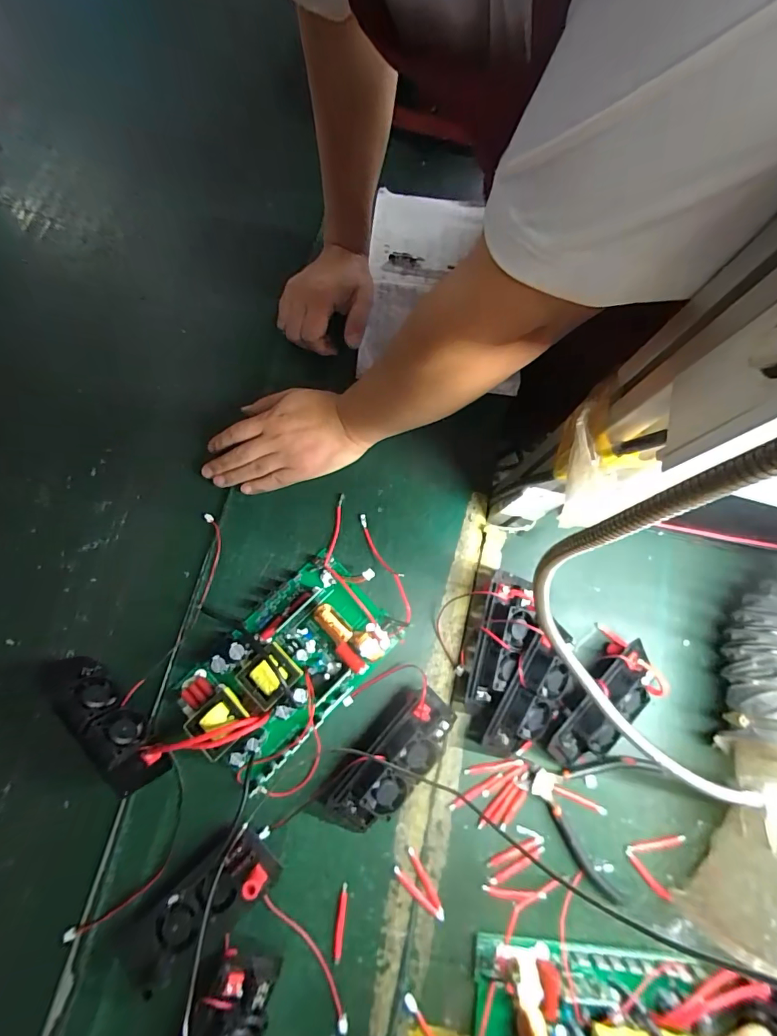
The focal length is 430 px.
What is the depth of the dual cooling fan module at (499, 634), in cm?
44.7
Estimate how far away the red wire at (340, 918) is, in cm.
40.6
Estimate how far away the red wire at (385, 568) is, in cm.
46.2
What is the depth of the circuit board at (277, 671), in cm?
43.6
